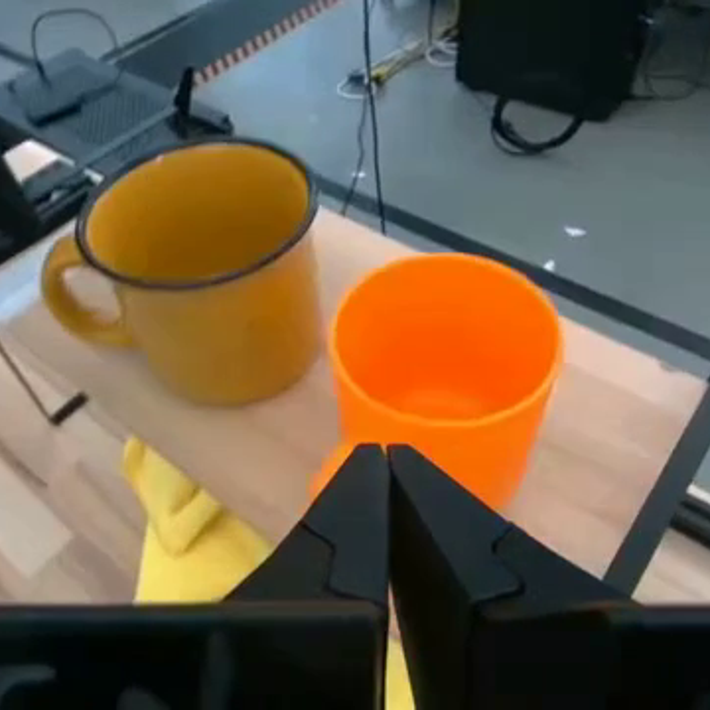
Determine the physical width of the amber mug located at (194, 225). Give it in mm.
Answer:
136 millimetres
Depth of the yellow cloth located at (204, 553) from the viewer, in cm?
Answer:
41.3 centimetres
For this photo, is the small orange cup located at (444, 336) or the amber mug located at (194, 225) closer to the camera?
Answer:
the small orange cup
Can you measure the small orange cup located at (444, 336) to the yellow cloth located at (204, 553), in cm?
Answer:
22.6 centimetres
